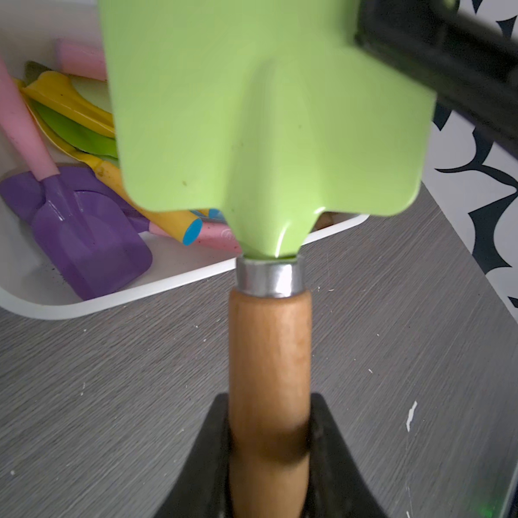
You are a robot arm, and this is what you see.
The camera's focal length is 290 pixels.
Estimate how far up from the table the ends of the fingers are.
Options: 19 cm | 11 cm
19 cm
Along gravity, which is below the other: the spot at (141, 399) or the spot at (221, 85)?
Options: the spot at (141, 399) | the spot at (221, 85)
the spot at (141, 399)
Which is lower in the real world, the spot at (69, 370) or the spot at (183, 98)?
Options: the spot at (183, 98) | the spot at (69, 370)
the spot at (69, 370)
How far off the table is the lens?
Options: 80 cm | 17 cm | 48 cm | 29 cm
29 cm
